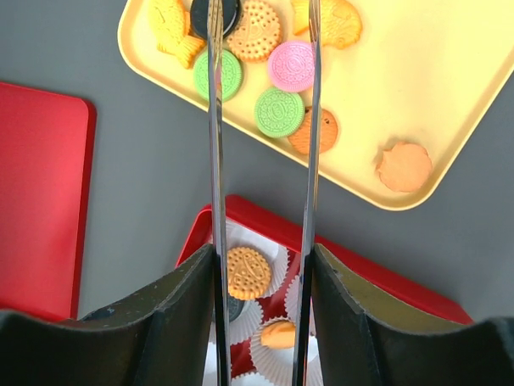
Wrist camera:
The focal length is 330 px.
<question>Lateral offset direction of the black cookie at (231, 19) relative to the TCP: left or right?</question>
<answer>left</answer>
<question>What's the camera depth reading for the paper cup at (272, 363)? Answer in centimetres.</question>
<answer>approx. 31.1 cm</answer>
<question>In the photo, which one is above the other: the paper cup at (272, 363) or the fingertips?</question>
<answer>the fingertips</answer>
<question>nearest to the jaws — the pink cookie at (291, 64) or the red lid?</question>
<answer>the pink cookie</answer>
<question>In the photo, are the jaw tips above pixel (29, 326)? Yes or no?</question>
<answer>yes</answer>
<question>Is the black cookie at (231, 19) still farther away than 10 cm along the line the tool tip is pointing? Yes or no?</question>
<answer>yes</answer>
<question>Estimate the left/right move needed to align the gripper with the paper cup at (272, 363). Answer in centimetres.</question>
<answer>right by 0.5 cm</answer>
